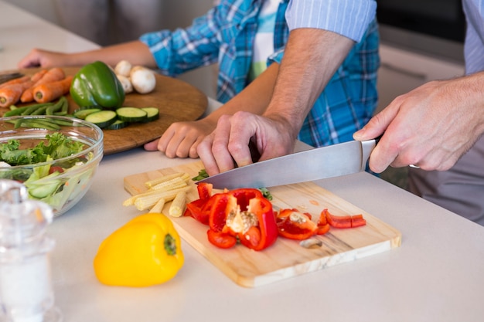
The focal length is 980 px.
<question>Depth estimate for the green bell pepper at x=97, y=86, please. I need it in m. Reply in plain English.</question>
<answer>I'd say 1.449 m.</answer>
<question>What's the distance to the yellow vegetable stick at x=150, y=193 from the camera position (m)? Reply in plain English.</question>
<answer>Close to 1.158 m.</answer>
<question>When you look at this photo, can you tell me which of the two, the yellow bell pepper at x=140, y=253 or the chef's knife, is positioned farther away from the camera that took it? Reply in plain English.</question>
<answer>Probably the chef's knife.</answer>
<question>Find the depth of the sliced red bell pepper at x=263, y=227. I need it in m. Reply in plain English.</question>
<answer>1.036 m from the camera.</answer>
